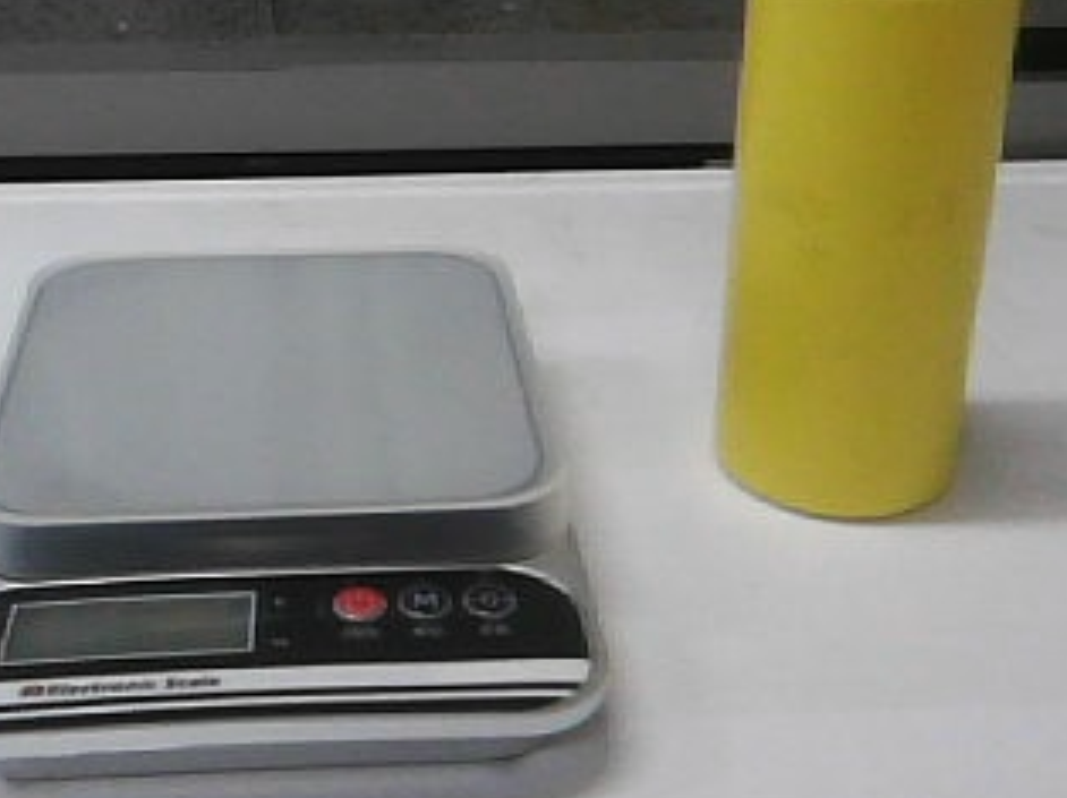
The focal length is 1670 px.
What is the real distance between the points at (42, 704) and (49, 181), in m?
0.346
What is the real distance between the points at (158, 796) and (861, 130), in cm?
21.8
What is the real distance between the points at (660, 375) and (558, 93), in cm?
19.8
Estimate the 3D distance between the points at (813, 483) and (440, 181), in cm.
25.7
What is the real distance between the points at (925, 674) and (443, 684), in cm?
11.4
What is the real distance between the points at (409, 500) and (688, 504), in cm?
9.5
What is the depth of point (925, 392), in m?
0.422
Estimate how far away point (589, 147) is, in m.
0.675
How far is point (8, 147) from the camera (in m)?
0.671
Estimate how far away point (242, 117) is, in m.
0.674
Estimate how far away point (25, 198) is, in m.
0.642
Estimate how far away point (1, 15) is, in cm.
63.3
